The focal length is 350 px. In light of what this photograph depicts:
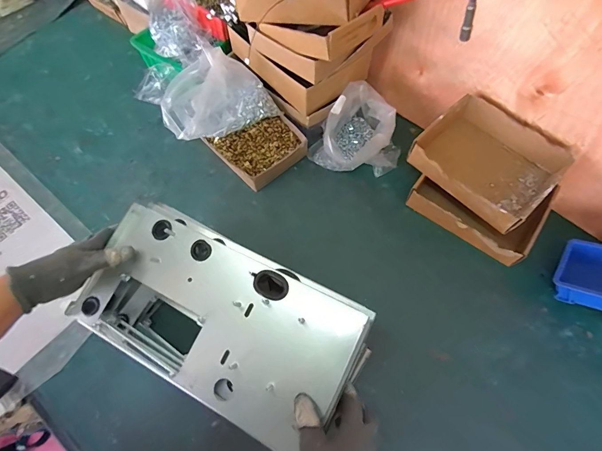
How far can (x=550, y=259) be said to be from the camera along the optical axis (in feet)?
2.04

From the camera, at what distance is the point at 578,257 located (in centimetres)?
57.7

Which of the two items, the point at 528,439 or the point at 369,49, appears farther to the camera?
the point at 369,49

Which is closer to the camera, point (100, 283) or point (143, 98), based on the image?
point (100, 283)

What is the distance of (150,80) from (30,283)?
1.666 feet

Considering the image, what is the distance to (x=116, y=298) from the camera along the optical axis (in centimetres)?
48.2

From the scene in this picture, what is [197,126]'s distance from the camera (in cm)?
60.6

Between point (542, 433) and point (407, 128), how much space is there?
598 millimetres

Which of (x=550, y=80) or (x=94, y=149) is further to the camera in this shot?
(x=94, y=149)

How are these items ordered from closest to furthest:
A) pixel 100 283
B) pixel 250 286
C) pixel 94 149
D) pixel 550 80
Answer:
pixel 250 286
pixel 100 283
pixel 550 80
pixel 94 149

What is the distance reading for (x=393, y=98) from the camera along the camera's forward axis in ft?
2.50

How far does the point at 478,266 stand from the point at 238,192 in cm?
45.7

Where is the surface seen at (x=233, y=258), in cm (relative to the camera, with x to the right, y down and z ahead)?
(-8.9, 4.4, 45.9)

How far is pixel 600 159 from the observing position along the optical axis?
590mm

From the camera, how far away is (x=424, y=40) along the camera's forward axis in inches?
26.98

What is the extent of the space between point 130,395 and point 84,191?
40.9cm

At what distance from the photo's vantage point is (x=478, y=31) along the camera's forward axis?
62.8 centimetres

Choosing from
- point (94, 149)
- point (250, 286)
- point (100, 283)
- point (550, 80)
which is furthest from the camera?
point (94, 149)

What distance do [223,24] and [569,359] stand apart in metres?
0.87

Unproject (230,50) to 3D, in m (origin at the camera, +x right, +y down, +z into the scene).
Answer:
(-0.154, -0.381, 0.754)

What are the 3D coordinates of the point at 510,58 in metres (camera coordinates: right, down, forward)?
(0.371, -0.297, 0.615)

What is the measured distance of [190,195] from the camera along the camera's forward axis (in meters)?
0.68

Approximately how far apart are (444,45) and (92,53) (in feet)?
2.71
